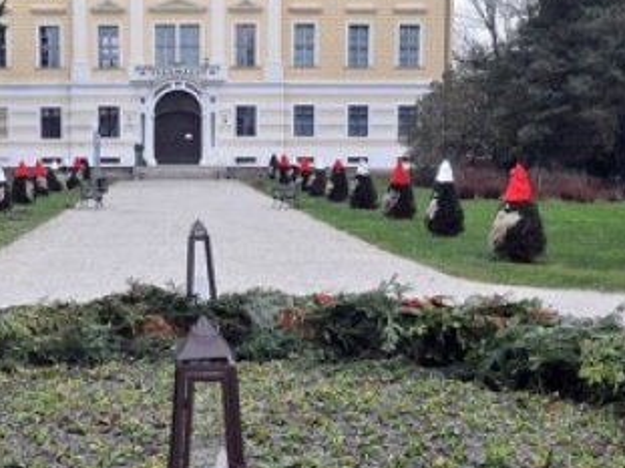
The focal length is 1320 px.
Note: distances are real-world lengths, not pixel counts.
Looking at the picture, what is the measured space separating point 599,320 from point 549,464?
3624mm

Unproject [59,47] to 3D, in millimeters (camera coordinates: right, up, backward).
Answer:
(-12490, 9235, -64745)

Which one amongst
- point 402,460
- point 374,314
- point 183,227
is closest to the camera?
point 402,460

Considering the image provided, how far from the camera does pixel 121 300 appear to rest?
9.04 meters

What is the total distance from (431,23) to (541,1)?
24238 mm

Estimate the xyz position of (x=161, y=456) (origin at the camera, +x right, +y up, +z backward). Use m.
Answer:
(-0.68, -1.01, -5.91)

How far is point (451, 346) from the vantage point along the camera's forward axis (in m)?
8.52

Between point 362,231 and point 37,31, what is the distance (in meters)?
45.3

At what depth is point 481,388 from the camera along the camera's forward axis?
7.97 metres

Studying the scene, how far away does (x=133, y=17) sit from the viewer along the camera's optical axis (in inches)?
2546

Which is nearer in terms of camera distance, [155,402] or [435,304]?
[155,402]

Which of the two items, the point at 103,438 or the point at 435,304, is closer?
the point at 103,438

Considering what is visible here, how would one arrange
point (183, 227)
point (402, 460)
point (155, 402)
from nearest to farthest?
point (402, 460), point (155, 402), point (183, 227)

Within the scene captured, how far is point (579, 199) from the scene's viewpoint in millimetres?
37502

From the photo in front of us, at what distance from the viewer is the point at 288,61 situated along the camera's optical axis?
66.0m

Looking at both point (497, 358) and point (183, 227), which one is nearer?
point (497, 358)

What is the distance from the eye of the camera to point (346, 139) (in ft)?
217

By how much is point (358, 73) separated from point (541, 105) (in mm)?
25462

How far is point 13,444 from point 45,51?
198 ft

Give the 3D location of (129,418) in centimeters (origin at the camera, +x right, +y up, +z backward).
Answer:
(-94, -96, -674)

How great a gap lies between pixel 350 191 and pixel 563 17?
537 inches

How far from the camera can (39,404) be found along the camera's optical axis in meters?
7.10

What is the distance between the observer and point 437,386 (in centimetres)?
792
